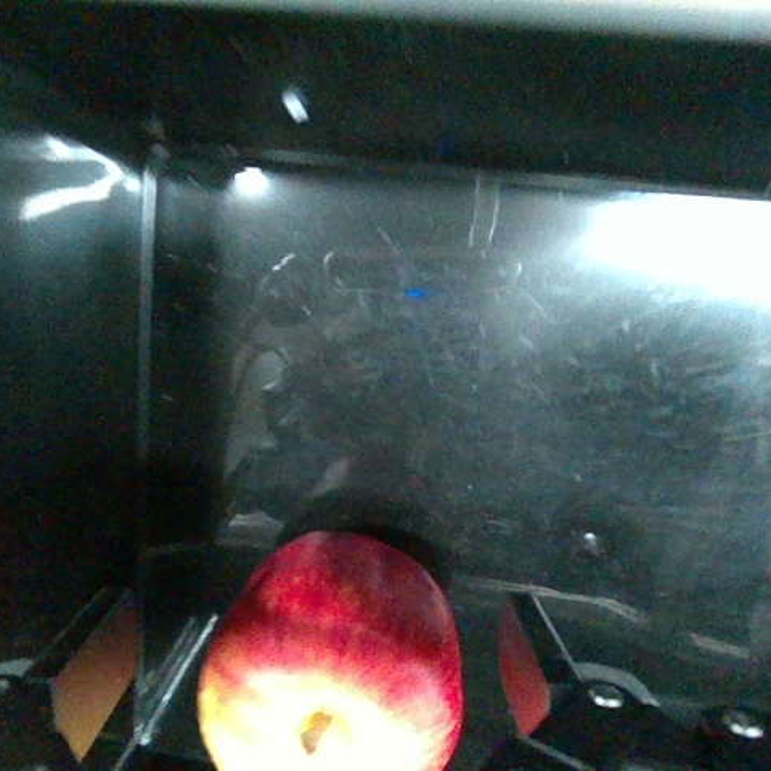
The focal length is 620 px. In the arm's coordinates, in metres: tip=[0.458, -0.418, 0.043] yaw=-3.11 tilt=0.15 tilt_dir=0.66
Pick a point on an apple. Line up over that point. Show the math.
Apple: pixel (331, 670)
Spot straight below the gripper: (317, 627)
Gap right in the image ≈ 0.005 m
Gap up in the image ≈ -0.003 m
Image right, in the arm's axes = (cos(yaw), sin(yaw)) = (cos(-3.11), sin(-3.11)) = (-1.000, -0.032)
Image up, in the arm's axes = (-sin(yaw), cos(yaw)) = (0.032, -1.000)
Move = gap right · image right + gap up · image up = 0.005 · (-1.000, -0.032) + (-0.003) · (0.032, -1.000) = (-0.005, 0.003) m
Goal = tip + move = (0.458, -0.418) + (-0.005, 0.003) = (0.453, -0.415) m
Length of the move = √((-0.005)² + 0.003²) = 0.006 m
Already lined up (within 0.02 m)? 0.006 < 0.02, so yes
